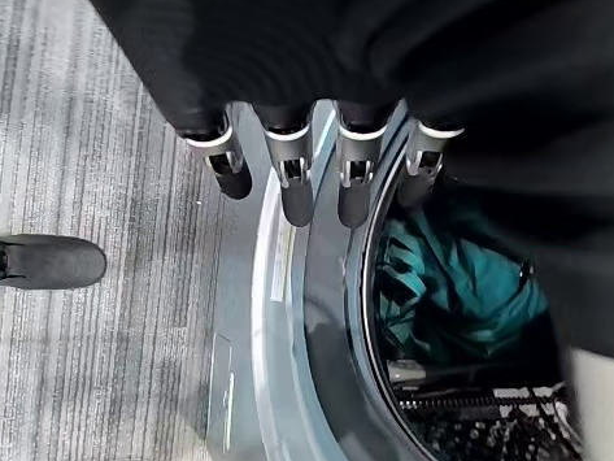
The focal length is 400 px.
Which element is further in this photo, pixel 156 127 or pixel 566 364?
pixel 156 127

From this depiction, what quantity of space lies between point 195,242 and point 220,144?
0.455 m

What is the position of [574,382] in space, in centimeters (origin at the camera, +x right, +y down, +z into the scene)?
(5.2, 2.9, 7.3)

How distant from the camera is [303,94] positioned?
0.086 m

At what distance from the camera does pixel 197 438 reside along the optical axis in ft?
1.873

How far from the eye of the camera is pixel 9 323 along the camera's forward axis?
1.633 ft

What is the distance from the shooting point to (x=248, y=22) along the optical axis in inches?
2.87

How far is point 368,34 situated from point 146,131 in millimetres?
540

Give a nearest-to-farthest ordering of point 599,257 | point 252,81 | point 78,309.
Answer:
point 599,257 → point 252,81 → point 78,309

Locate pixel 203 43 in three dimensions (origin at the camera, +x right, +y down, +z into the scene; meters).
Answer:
(-0.019, -0.033, 0.080)

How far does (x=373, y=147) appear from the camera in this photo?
13.5 cm

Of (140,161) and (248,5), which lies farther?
(140,161)

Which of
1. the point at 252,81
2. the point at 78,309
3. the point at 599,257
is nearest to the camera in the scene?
the point at 599,257

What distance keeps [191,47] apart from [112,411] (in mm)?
578

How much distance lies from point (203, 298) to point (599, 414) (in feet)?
1.808

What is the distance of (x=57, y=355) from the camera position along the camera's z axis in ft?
1.686

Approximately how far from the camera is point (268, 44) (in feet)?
0.250

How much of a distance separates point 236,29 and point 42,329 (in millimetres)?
557

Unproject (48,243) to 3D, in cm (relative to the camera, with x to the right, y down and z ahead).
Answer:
(-28.6, 1.7, 47.2)

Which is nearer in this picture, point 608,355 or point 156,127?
point 608,355

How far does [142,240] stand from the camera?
55.1cm

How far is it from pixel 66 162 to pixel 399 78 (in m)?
0.545

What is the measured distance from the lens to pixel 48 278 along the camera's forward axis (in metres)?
0.467
